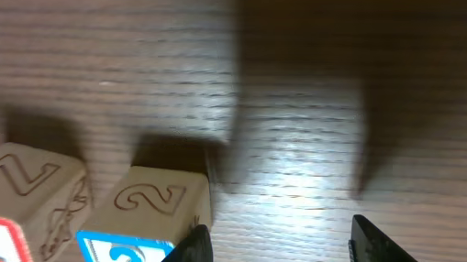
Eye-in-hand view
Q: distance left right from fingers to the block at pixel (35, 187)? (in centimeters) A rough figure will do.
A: About 7 cm left, I think.
